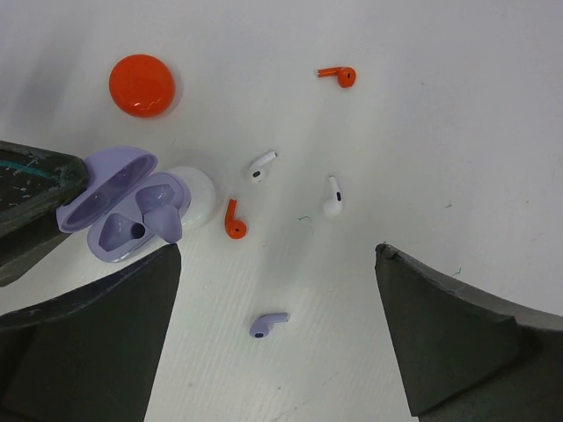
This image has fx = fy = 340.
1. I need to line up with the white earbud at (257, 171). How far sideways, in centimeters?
Left 1.7 centimeters.
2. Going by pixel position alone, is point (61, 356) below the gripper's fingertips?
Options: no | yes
yes
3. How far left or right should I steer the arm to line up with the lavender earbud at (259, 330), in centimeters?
Left 1.5 centimeters.
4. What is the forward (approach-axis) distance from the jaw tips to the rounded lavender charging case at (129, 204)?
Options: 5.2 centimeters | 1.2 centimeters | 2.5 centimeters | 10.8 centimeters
1.2 centimeters
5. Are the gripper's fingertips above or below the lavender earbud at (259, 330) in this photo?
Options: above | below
above
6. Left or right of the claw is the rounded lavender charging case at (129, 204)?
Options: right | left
left
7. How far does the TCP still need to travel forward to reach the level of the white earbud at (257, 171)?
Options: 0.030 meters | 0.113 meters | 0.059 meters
0.113 meters
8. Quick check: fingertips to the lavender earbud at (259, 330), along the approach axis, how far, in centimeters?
1.4 centimeters.
